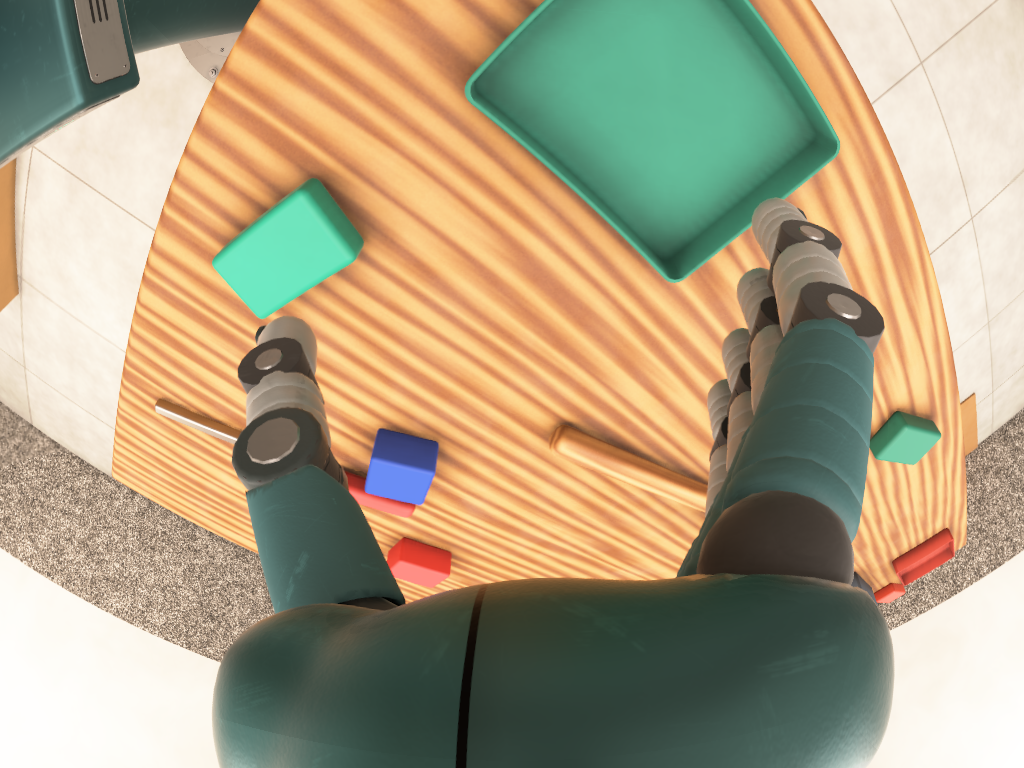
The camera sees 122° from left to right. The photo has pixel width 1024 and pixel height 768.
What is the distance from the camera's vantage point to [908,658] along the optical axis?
1.622 meters

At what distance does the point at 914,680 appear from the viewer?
1525 mm

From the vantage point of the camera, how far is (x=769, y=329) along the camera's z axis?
107 millimetres

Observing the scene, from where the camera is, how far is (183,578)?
1.992 meters

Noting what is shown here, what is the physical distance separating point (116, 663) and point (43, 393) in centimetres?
134.6

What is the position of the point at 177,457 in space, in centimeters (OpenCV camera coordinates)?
(-40.7, 9.0, 48.1)

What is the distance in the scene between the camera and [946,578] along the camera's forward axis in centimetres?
167.3

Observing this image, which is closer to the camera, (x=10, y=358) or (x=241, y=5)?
(x=241, y=5)

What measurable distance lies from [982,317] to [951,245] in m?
0.505

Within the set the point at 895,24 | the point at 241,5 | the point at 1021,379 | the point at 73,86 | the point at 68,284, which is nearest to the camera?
the point at 73,86

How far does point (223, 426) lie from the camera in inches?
17.10

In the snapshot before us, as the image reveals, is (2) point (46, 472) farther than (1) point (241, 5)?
Yes

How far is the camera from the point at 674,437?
449 mm

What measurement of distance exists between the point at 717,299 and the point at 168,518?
9.287 ft

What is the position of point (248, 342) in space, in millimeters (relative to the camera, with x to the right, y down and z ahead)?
(-225, -35, 366)

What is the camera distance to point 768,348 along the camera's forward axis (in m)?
0.102

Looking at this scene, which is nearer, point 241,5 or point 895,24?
point 241,5

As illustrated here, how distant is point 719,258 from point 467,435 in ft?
0.882

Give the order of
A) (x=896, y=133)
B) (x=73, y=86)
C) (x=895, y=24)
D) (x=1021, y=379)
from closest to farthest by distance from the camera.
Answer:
(x=73, y=86) → (x=895, y=24) → (x=896, y=133) → (x=1021, y=379)

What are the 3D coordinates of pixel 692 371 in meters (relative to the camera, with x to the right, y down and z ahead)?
(0.154, -0.011, 0.391)

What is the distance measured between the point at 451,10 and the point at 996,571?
3077 mm

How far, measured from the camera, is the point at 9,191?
2.803 ft

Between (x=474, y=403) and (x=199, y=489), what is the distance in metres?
0.412
